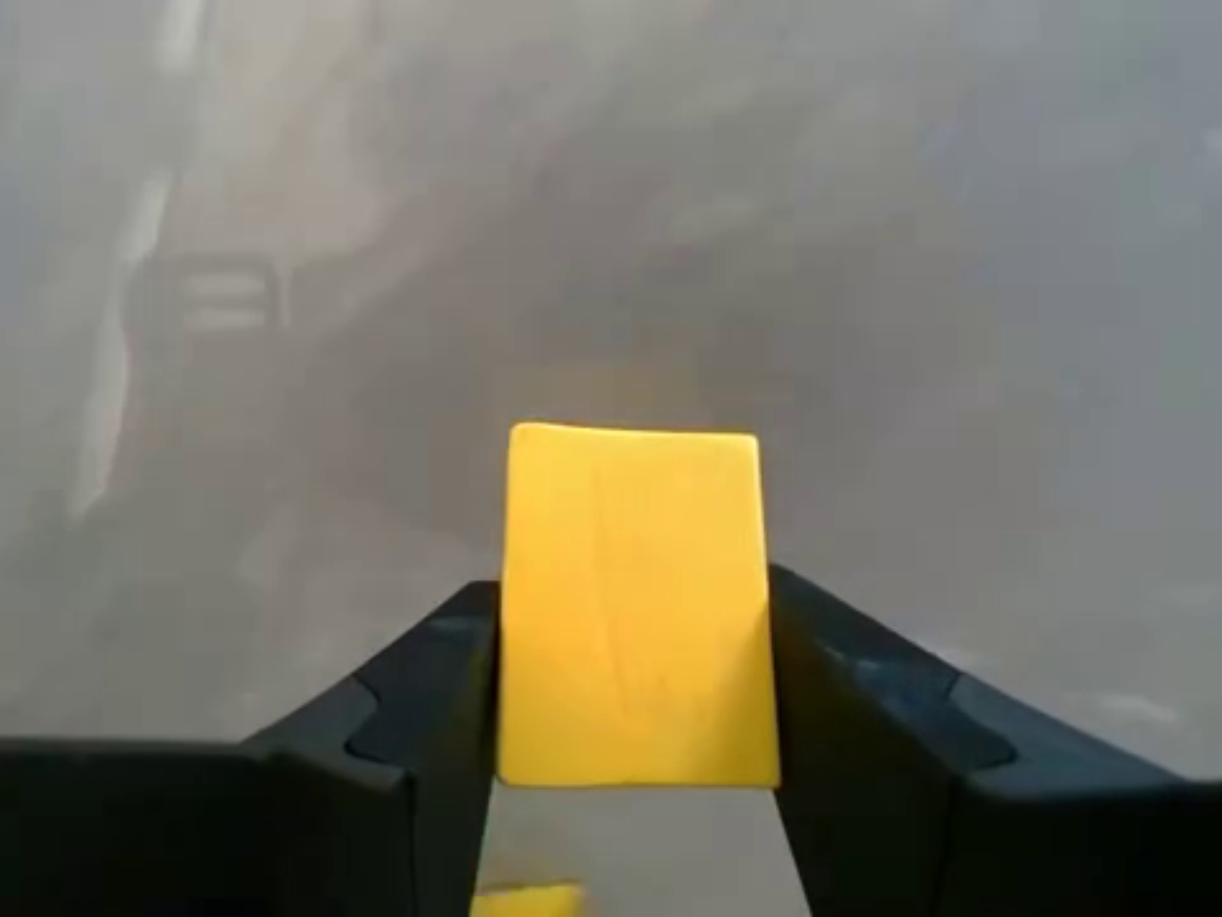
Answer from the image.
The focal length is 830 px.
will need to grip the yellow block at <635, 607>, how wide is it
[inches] I'd say 1.1 inches.
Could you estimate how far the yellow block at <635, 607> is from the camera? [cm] The depth is 8.8 centimetres.
